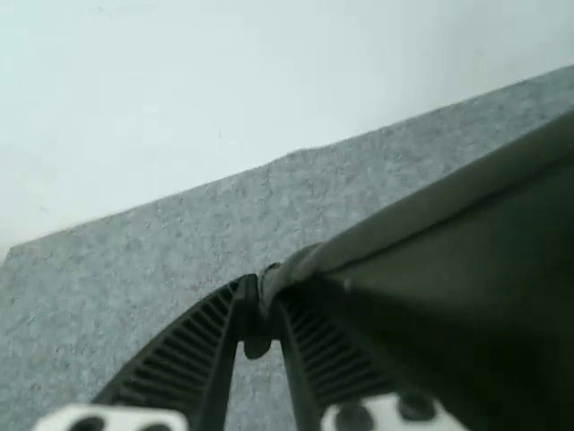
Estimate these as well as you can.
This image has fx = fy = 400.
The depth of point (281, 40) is 30.3 centimeters.
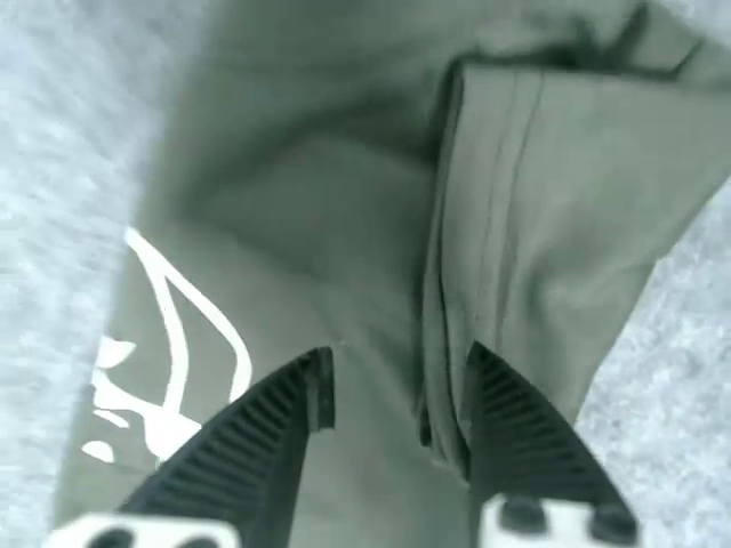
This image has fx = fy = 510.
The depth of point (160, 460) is 18.2 centimeters.
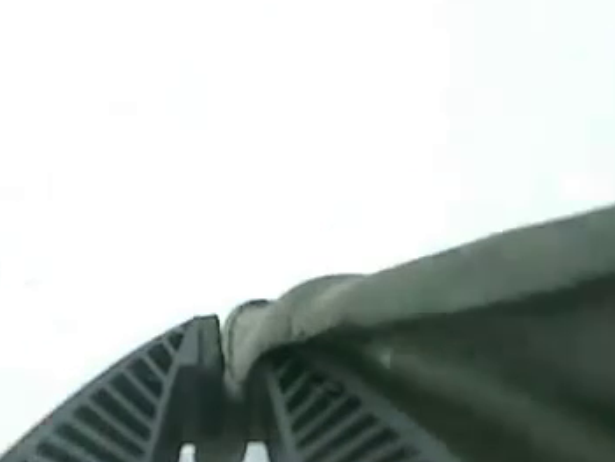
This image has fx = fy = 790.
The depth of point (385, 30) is 49.9 centimeters.
